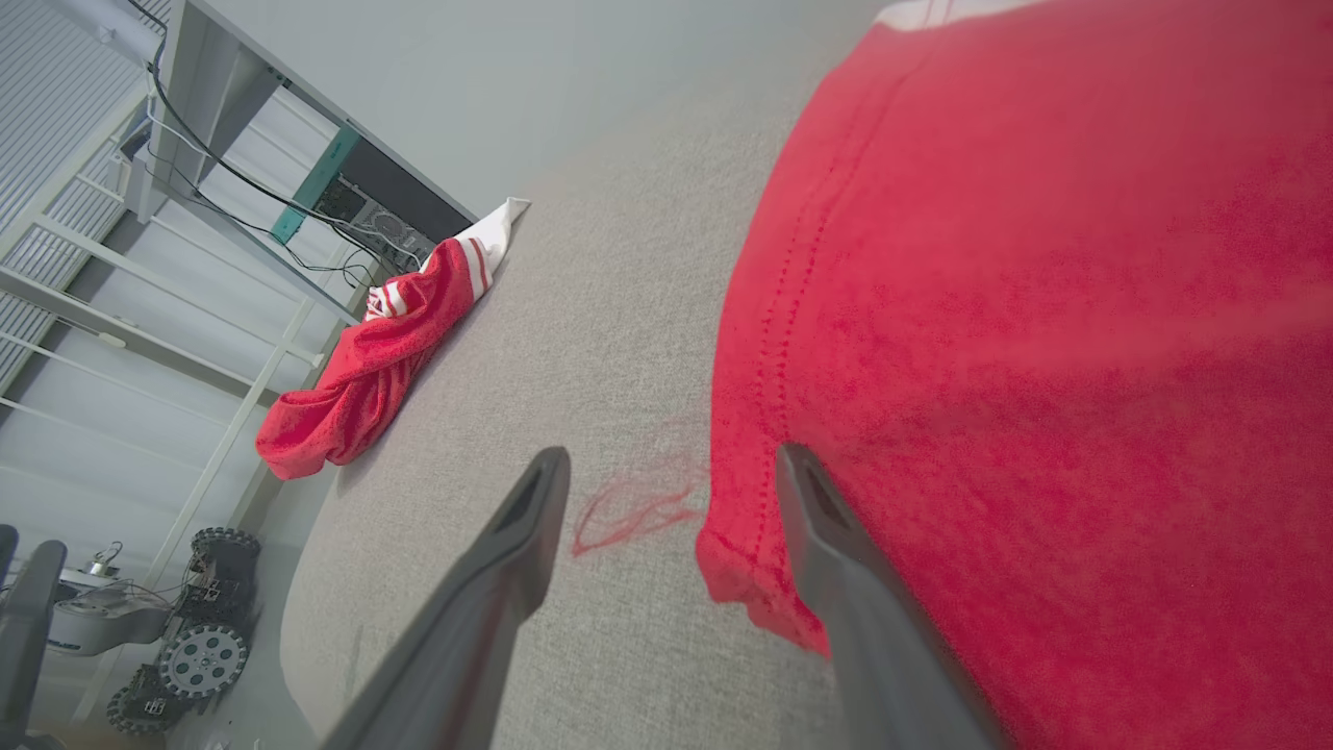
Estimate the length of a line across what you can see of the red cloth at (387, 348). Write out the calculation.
Real size ≈ 22.4 cm
Opposite edges: (278, 477), (476, 244)
Apparent size = √((476 − 278)² + (477 − 244)²) = 306 px
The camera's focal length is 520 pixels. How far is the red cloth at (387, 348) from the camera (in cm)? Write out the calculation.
Depth = focal length × real size / apparent size = 520 × 22.4 / 306 = 38.1 cm
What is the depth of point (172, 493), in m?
1.704
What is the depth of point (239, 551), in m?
1.396
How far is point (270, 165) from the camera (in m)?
1.962
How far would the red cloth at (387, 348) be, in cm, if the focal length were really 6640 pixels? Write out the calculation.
Depth = focal length × real size / apparent size = 6640 × 22.4 / 306 = 486.1 cm
